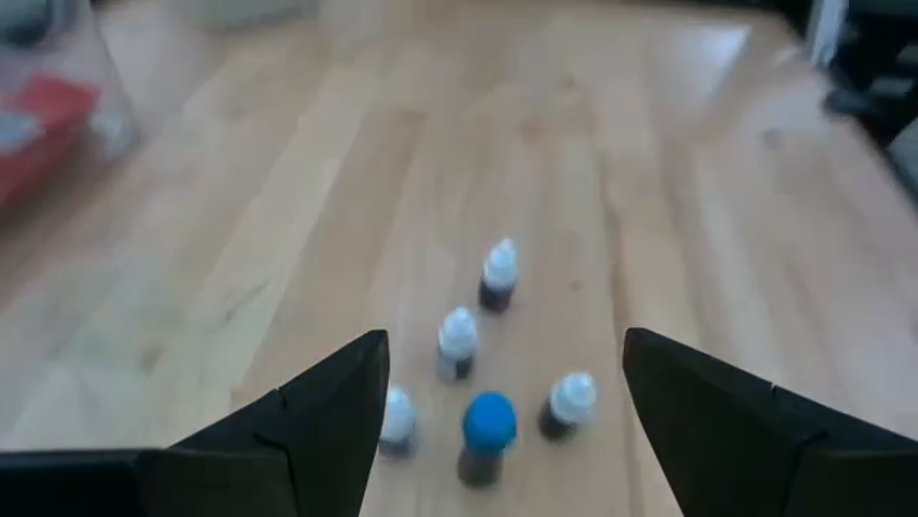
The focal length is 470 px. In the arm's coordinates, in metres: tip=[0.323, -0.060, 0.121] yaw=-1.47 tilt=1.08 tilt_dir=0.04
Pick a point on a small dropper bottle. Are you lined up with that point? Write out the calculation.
Small dropper bottle: at (565, 414)
Spot straight below the gripper: (469, 456)
Error right in the picture: about 0.044 m
Error up in the picture: about 0.026 m
Picture right, in the arm's axes = (cos(yaw), sin(yaw)) = (cos(-1.47), sin(-1.47)) = (0.101, -0.995)
Picture up, in the arm's axes = (-sin(yaw), cos(yaw)) = (0.995, 0.101)
Move = error right * picture right + error up * picture up = 0.044 * (0.101, -0.995) + 0.026 * (0.995, 0.101) = (0.030, -0.041) m
New position = tip + move = (0.323, -0.060) + (0.030, -0.041) = (0.353, -0.101) m
Distance to move = sqrt(0.030^2 + (-0.041)^2) = 0.051 m
Lined up (within 0.02 m)? 0.051 >= 0.02, so no
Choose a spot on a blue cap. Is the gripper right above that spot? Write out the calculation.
Blue cap: at (489, 422)
Spot straight below the gripper: (469, 456)
Error right in the picture: about 0.006 m
Error up in the picture: about 0.008 m
Picture right, in the arm's axes = (cos(yaw), sin(yaw)) = (cos(-1.47), sin(-1.47)) = (0.101, -0.995)
Picture up, in the arm's axes = (-sin(yaw), cos(yaw)) = (0.995, 0.101)
Move = error right * picture right + error up * picture up = 0.006 * (0.101, -0.995) + 0.008 * (0.995, 0.101) = (0.009, -0.005) m
New position = tip + move = (0.323, -0.060) + (0.009, -0.005) = (0.332, -0.065) m
Distance to move = sqrt(0.009^2 + (-0.005)^2) = 0.010 m
Lined up (within 0.02 m)? 0.010 < 0.02, so yes
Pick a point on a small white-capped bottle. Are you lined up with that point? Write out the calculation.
Small white-capped bottle: at (456, 336)
Spot straight below the gripper: (469, 456)
Error right in the picture: about -0.004 m
Error up in the picture: about 0.058 m
Picture right, in the arm's axes = (cos(yaw), sin(yaw)) = (cos(-1.47), sin(-1.47)) = (0.101, -0.995)
Picture up, in the arm's axes = (-sin(yaw), cos(yaw)) = (0.995, 0.101)
Move = error right * picture right + error up * picture up = -0.004 * (0.101, -0.995) + 0.058 * (0.995, 0.101) = (0.057, 0.010) m
New position = tip + move = (0.323, -0.060) + (0.057, 0.010) = (0.380, -0.050) m
Distance to move = sqrt(0.057^2 + 0.010^2) = 0.058 m
Lined up (within 0.02 m)? 0.058 >= 0.02, so no
